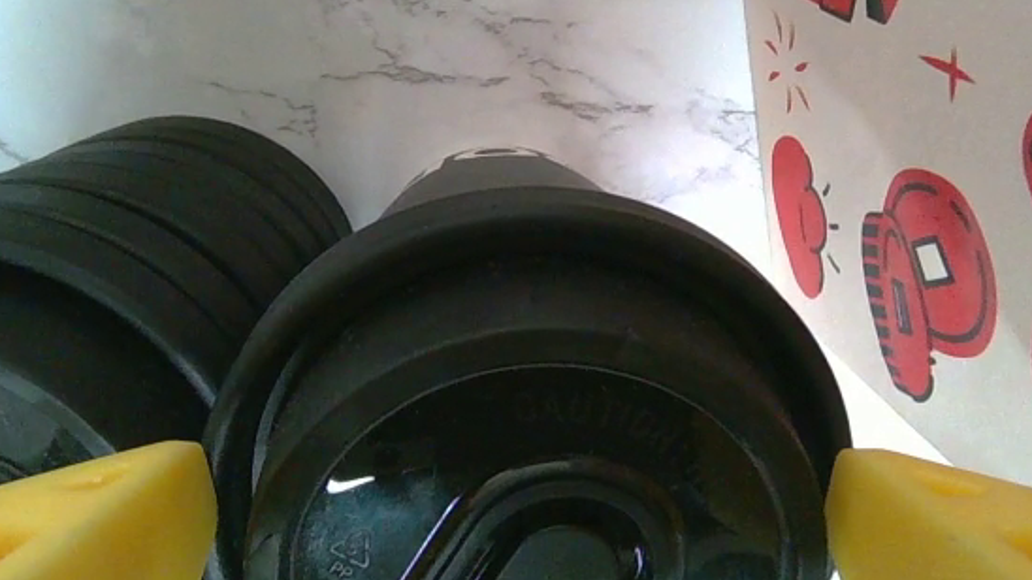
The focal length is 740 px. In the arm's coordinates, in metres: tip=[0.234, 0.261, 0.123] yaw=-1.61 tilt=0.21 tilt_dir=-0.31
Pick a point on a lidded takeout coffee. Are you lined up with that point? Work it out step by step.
Lidded takeout coffee: pixel (537, 343)
Where the gripper would land: (522, 484)
Offset right in the image ~ 0.001 m
Offset up in the image ~ 0.023 m
Image right, in the arm's axes = (cos(yaw), sin(yaw)) = (cos(-1.61), sin(-1.61)) = (-0.039, -0.999)
Image up, in the arm's axes = (-sin(yaw), cos(yaw)) = (0.999, -0.039)
Move = offset right * image right + offset up * image up = 0.001 * (-0.039, -0.999) + 0.023 * (0.999, -0.039) = (0.023, -0.002) m
Goal = tip + move = (0.234, 0.261) + (0.023, -0.002) = (0.257, 0.259) m
Length of the move = sqrt(0.023**2 + (-0.002)**2) = 0.023 m
Lined up (within 0.02 m)? 0.023 >= 0.02, so no
